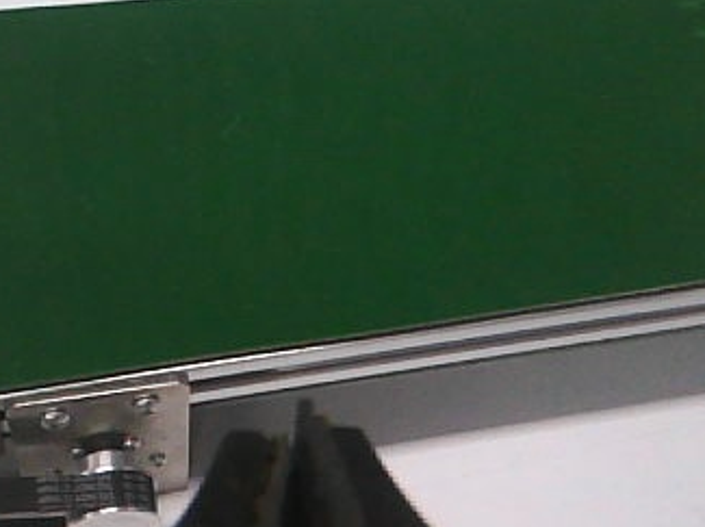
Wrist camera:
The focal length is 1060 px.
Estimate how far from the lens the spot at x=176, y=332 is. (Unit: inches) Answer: 11.6 in
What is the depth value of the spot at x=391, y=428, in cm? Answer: 36.0 cm
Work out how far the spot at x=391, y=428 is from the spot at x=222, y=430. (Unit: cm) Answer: 6.3 cm
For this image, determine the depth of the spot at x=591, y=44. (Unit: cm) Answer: 37.9 cm
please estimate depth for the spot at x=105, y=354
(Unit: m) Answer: 0.287 m
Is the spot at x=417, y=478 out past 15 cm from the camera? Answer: Yes
